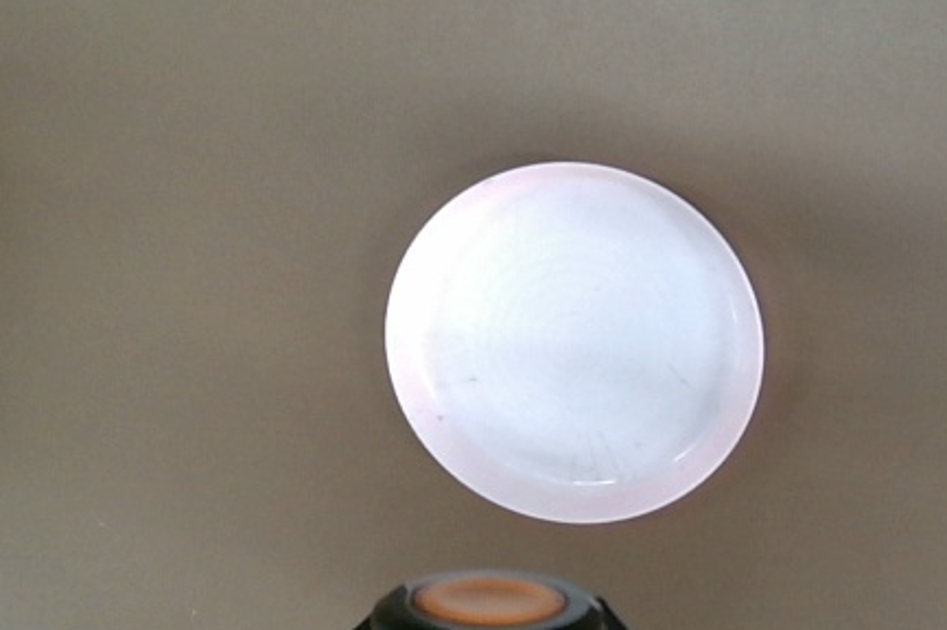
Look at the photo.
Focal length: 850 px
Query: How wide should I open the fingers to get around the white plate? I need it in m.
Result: 0.187 m
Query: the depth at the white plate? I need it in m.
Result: 0.427 m
